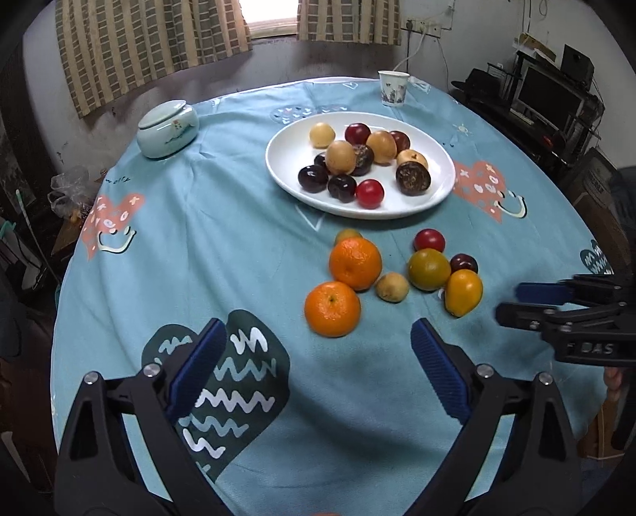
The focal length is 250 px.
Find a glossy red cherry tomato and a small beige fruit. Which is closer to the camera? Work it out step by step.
Glossy red cherry tomato: pixel (370, 193), depth: about 25.1 cm
Small beige fruit: pixel (392, 287), depth: about 19.8 cm
Comparison: 19.8 < 25.1
Closer: small beige fruit
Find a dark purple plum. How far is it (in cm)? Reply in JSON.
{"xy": [463, 263], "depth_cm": 20.7}
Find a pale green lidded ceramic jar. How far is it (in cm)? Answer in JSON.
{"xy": [168, 129], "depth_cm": 33.8}
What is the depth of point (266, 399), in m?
0.16
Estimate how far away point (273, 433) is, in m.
0.14
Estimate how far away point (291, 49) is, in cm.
79.3
